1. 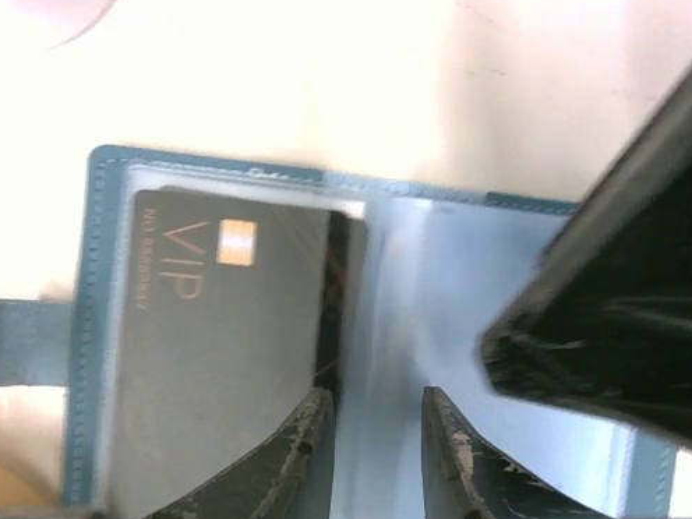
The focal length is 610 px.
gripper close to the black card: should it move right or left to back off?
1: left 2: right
2

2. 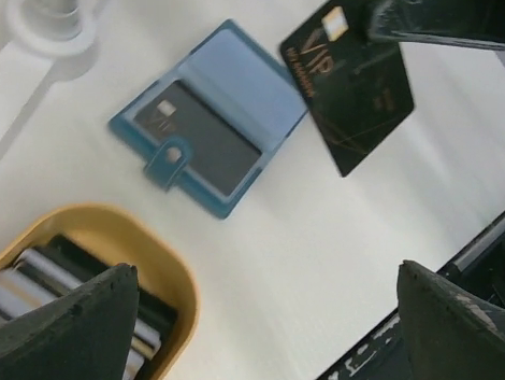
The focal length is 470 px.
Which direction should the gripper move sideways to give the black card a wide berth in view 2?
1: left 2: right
1

